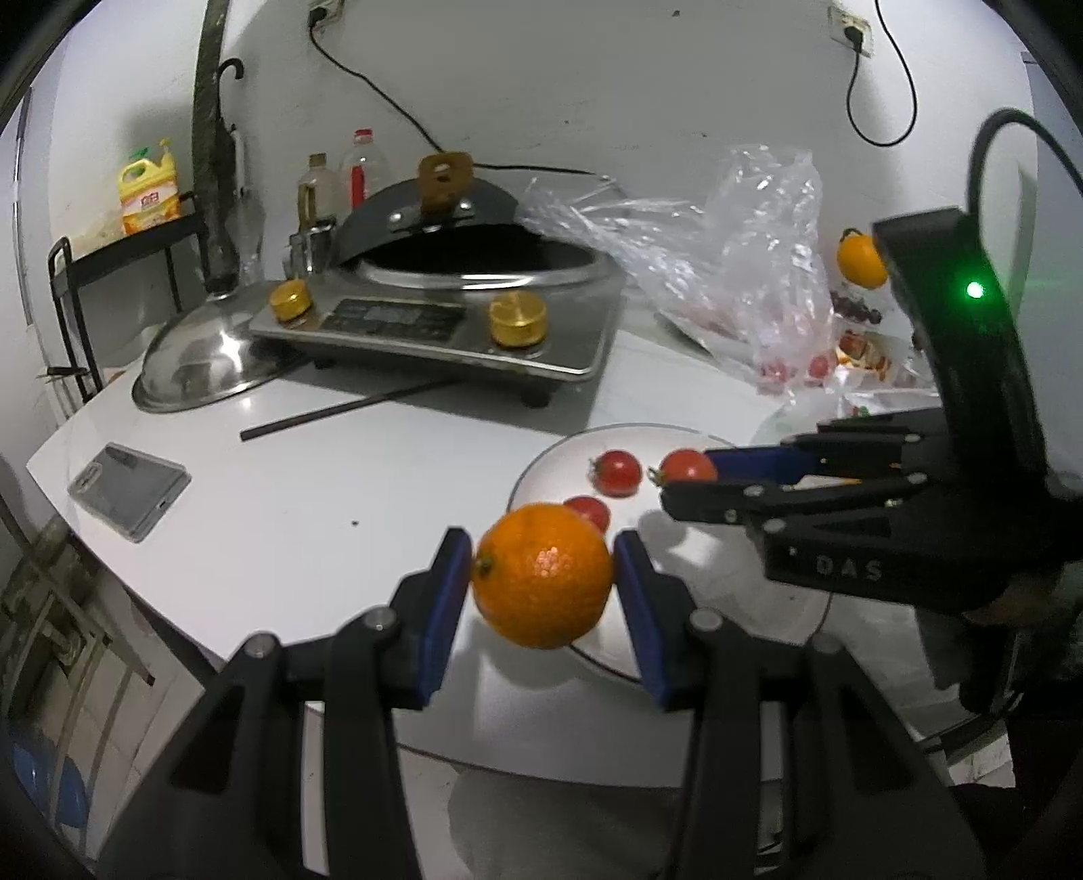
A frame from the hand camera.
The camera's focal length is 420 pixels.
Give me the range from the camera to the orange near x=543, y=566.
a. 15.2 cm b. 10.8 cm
b
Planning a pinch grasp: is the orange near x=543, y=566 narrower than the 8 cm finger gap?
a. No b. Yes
b
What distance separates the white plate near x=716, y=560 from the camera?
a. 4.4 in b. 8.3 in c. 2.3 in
b
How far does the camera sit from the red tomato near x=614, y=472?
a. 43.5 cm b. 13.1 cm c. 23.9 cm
c
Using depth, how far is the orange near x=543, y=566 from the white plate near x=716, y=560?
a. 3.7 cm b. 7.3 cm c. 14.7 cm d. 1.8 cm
c
